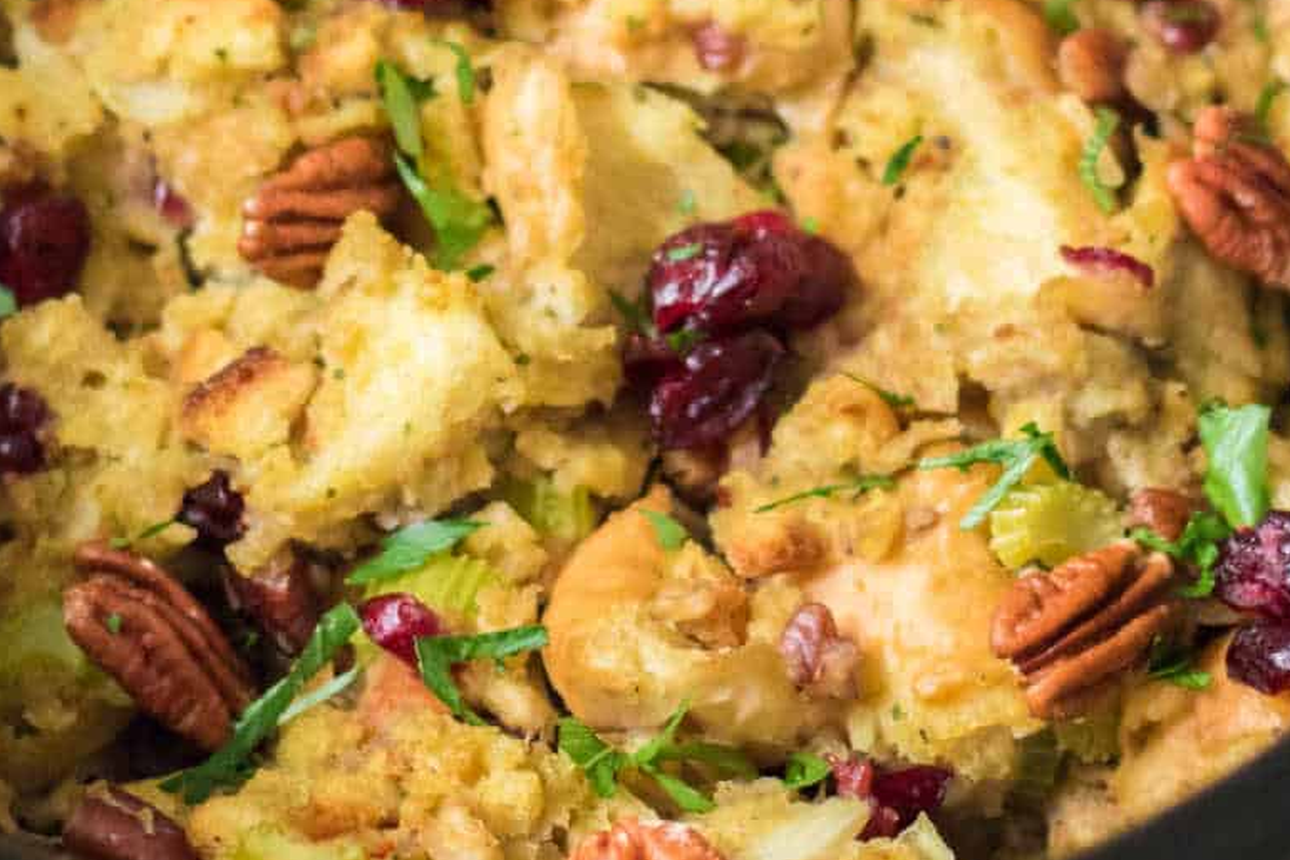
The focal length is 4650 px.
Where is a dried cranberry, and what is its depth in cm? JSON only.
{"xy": [744, 277], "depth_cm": 48.6}
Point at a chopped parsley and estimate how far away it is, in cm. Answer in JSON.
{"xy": [272, 711], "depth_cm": 47.3}
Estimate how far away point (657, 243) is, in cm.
49.7
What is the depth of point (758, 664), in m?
0.466
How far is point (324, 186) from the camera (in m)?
0.493
